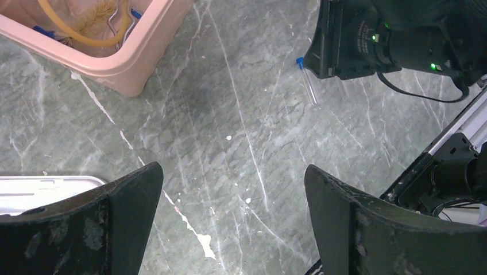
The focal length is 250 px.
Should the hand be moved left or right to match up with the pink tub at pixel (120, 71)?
left
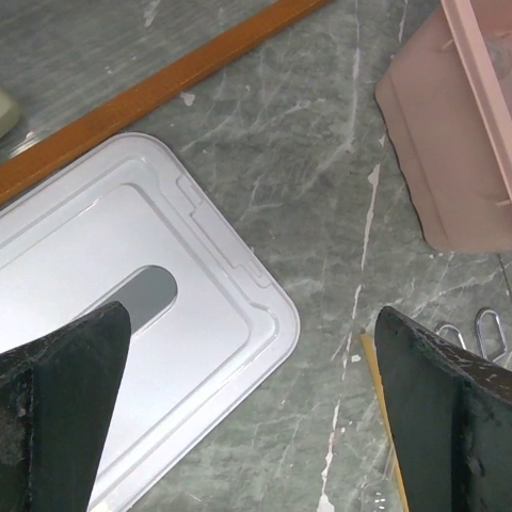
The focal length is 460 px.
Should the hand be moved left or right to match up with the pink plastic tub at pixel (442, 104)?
right
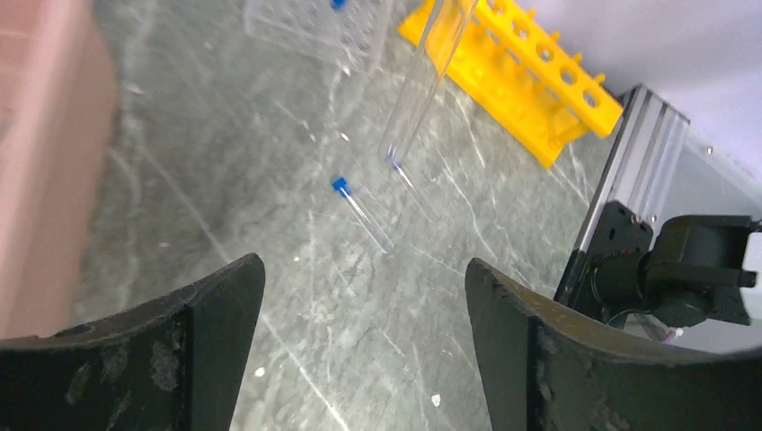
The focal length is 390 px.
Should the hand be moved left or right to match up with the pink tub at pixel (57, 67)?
left
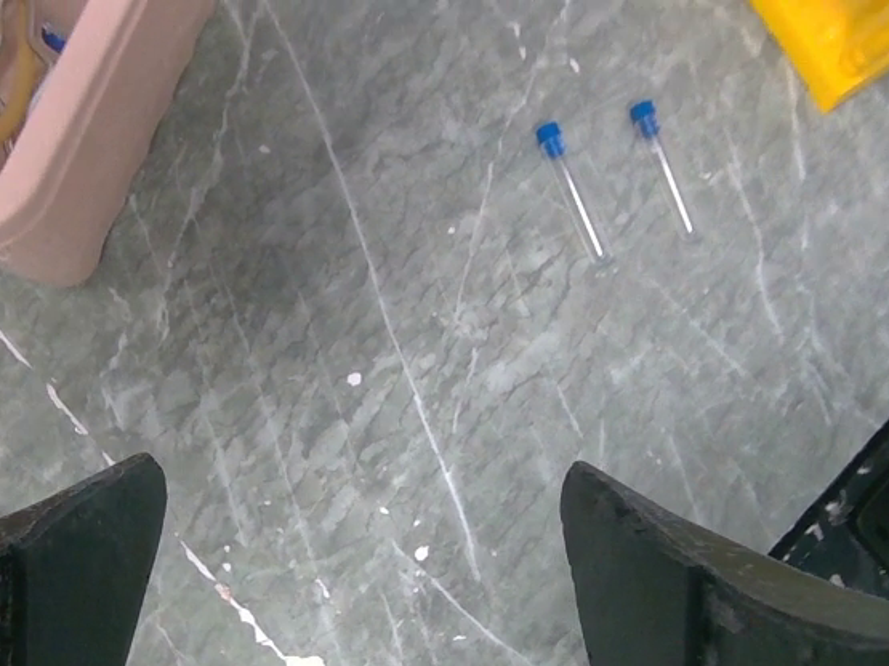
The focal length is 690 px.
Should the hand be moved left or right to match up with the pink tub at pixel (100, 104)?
left
